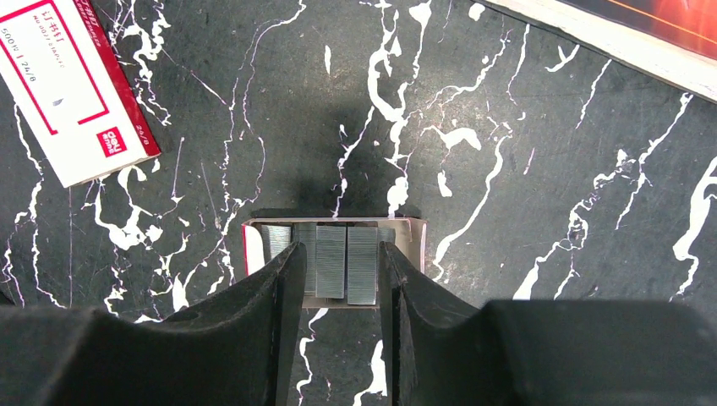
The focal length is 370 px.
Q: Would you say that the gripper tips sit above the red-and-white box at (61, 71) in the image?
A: No.
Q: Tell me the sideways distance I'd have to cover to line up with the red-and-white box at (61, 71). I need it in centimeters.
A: Around 10.4 centimetres left.
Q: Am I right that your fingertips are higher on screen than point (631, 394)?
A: Yes.
